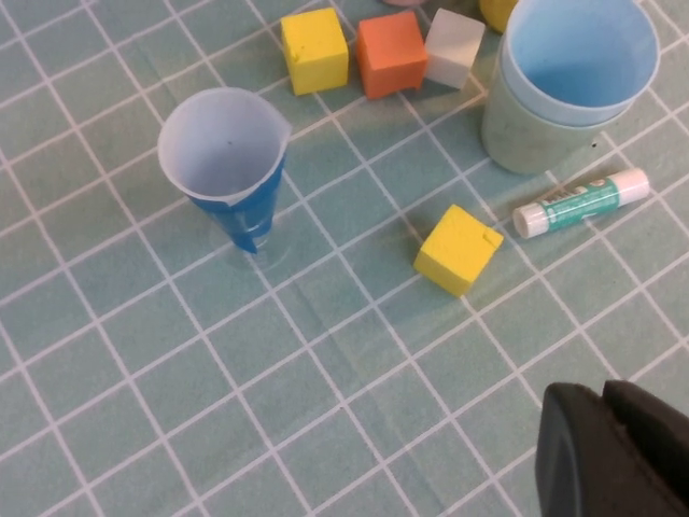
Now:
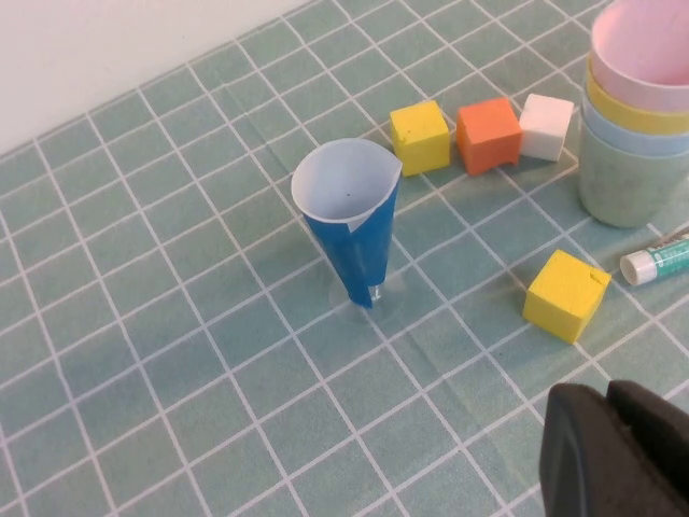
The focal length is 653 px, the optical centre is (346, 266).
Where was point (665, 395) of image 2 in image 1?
[540, 352]
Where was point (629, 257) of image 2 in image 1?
[522, 211]
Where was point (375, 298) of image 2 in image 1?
[260, 245]
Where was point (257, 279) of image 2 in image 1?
[126, 212]
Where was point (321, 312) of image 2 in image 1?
[200, 255]
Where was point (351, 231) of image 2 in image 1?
[230, 205]
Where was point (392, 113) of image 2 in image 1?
[284, 20]
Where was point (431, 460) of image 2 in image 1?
[312, 417]
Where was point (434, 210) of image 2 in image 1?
[328, 139]
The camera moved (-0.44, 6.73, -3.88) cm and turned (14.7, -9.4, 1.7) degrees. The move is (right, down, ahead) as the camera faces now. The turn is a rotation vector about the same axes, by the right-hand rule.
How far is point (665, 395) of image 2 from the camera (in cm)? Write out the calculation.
Match in image 1: (540, 352)
Lens distortion: small
Corrected for the turn = (540, 352) rotated by (-14.7, 9.4, -1.7) degrees = (689, 537)
Shift in y = 537 − 395 = 142 px
Pixels from centre = 537 − 266 = 271 px
Depth = (focal length × move down − pixels from centre × move ahead) ÷ shift = (653 × 6.73 − 271 × (-3.88)) ÷ 142 = (4394.69 − (-1051.48)) ÷ 142 = 5446.17 ÷ 142 = 38.4 cm
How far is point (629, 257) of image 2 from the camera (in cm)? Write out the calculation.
Match in image 1: (522, 211)
Lens distortion: small
Corrected for the turn = (522, 211) rotated by (-14.7, 9.4, -1.7) degrees = (647, 375)
Shift in y = 375 − 257 = 118 px
Pixels from centre = 375 − 266 = 109 px
Depth = (focal length × move down − pixels from centre × move ahead) ÷ shift = (653 × 6.73 − 109 × (-3.88)) ÷ 118 = (4394.69 − (-422.92)) ÷ 118 = 4817.61 ÷ 118 = 40.8 cm
